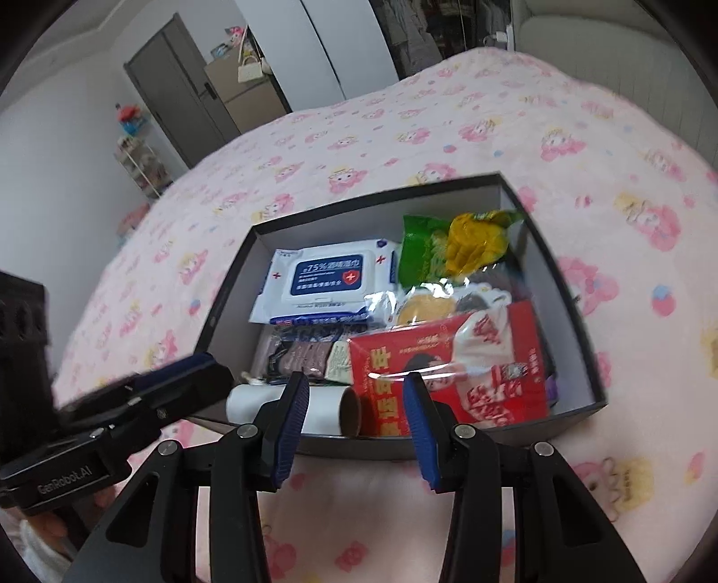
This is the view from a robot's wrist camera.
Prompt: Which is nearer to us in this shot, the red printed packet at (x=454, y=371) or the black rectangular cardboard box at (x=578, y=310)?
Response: The black rectangular cardboard box

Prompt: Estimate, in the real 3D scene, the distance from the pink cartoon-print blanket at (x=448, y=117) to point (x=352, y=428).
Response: ~67.5 cm

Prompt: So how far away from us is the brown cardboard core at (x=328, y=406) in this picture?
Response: ~16.7 cm

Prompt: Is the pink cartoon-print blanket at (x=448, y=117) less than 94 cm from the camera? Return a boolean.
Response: True

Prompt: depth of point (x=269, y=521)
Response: ~19.5 cm

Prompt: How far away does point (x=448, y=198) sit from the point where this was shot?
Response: ~26.0 cm

